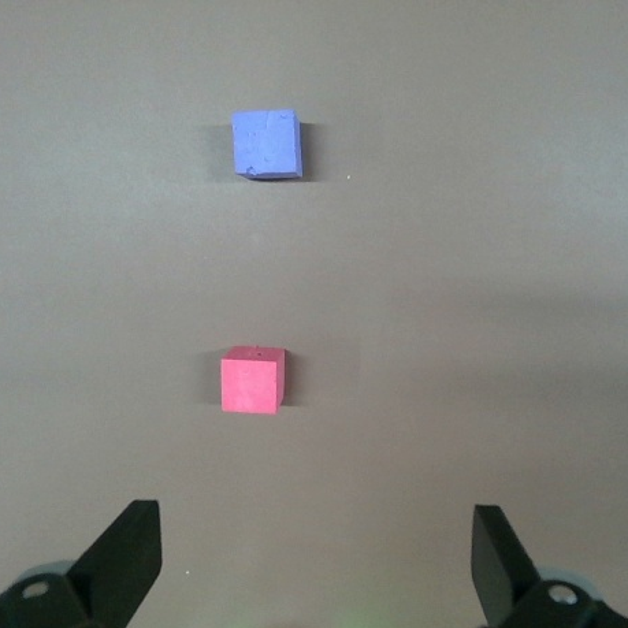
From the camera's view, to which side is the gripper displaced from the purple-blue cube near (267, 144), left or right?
right

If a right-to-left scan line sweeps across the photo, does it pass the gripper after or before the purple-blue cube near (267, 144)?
before

